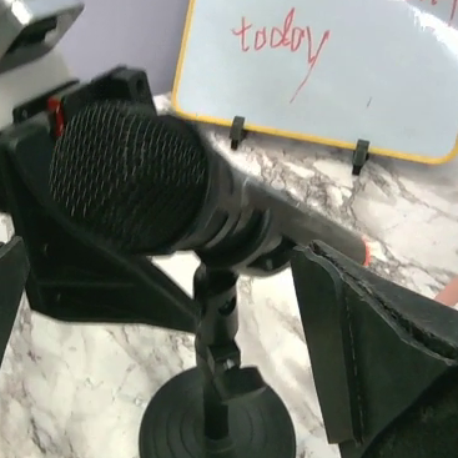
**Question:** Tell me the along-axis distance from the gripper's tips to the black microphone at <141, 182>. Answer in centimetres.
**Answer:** approx. 1.5 cm

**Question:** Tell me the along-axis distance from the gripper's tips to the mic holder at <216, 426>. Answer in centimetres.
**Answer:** approx. 1.0 cm

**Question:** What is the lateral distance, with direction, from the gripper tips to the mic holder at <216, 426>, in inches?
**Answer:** right 1.2 in

